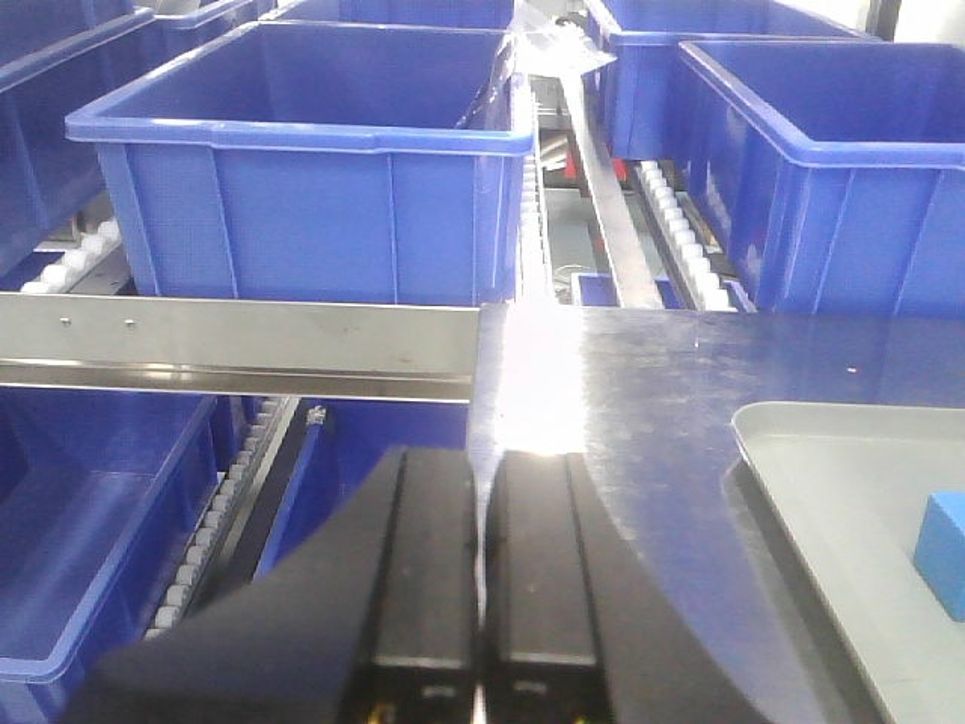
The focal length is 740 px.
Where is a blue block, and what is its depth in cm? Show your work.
Position in the image: (946, 552)
Endpoints: (939, 492), (939, 601)
Apparent size = 601 − 492 = 109 px
Actual size ≈ 4.3 cm
Depth = focal length × actual size ÷ apparent size = 740 × 4.3 ÷ 109 = 29.2 cm
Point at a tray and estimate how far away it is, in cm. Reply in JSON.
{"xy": [822, 498], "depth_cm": 36.7}
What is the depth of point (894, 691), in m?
0.264
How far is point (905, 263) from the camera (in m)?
0.589
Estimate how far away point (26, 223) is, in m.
0.710
